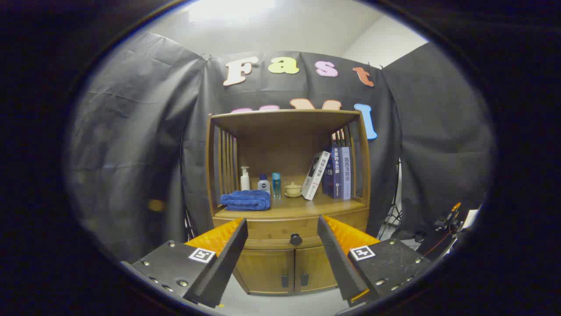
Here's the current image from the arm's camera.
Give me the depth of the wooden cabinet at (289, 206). Roughly 536 millimetres
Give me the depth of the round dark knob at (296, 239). Roughly 390 millimetres
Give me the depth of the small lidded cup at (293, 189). Roughly 665 millimetres
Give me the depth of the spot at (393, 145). Roughly 881 millimetres
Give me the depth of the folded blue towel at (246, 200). Roughly 479 millimetres
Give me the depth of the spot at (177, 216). Roughly 640 millimetres
